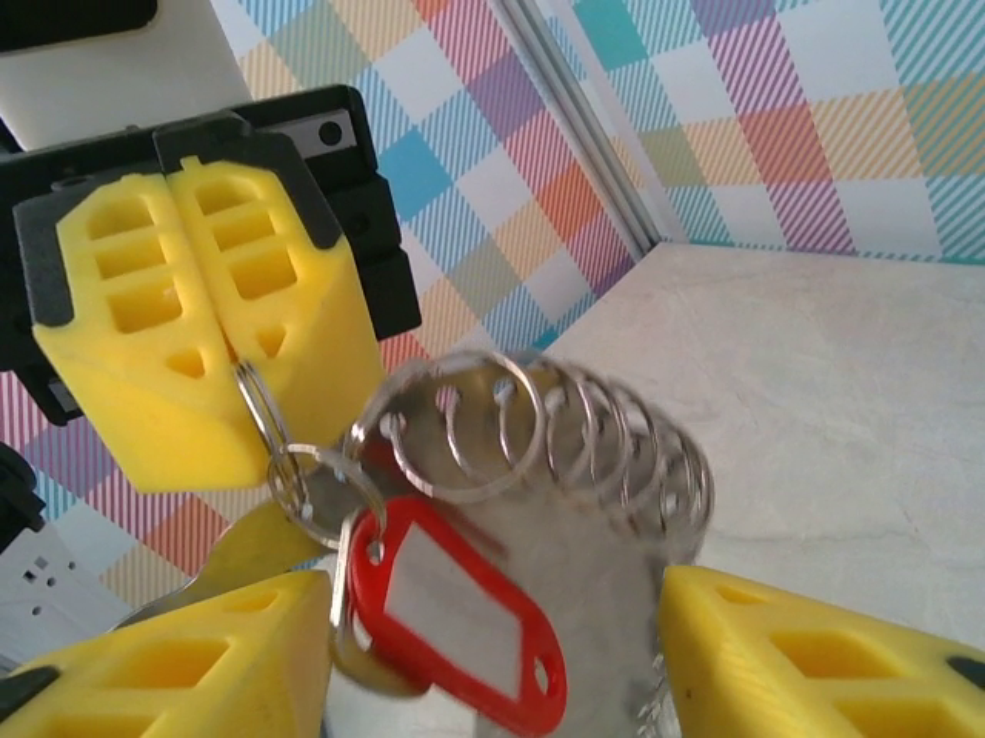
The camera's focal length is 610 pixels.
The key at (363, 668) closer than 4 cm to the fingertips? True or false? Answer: True
